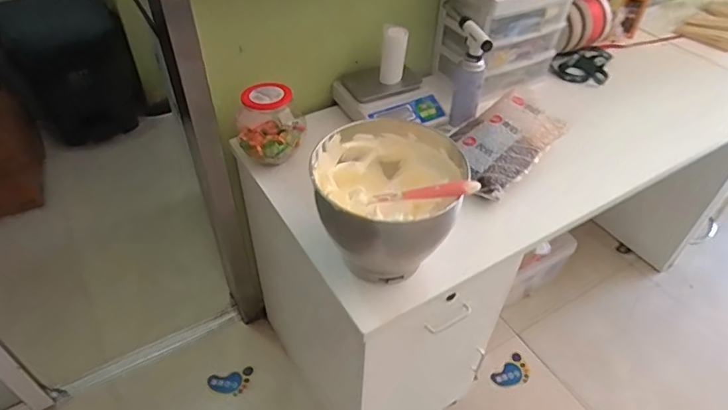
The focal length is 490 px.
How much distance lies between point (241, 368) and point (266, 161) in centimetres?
84.5

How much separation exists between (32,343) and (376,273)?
1.439 meters

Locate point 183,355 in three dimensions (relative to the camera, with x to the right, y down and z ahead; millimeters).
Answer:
(-589, 492, 1594)

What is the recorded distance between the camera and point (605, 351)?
1.719 metres

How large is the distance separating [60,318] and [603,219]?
6.797 feet

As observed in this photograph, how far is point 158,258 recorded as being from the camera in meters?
2.006

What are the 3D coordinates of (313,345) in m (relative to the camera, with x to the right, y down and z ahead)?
(-0.163, 0.450, 1.568)

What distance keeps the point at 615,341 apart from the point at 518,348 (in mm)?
369

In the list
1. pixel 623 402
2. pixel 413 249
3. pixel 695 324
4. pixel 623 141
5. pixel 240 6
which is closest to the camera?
pixel 413 249

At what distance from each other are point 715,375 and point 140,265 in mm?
2133

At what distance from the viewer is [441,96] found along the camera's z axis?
4.221 ft

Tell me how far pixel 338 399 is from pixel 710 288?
148.5cm

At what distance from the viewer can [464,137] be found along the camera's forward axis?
108.2cm

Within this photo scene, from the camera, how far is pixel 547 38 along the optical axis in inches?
52.10

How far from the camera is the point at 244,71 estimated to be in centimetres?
113.5

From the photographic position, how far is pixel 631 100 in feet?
4.425

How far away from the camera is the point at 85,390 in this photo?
147.2 cm

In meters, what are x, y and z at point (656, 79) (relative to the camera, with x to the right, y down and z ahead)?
(0.851, -0.365, 1.421)

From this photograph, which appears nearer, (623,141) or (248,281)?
(623,141)

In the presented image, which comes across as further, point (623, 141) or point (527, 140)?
point (623, 141)

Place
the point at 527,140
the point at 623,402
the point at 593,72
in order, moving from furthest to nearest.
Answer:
the point at 623,402
the point at 593,72
the point at 527,140

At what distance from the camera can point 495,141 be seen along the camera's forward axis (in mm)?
1061

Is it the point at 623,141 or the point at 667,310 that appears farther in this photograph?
the point at 667,310
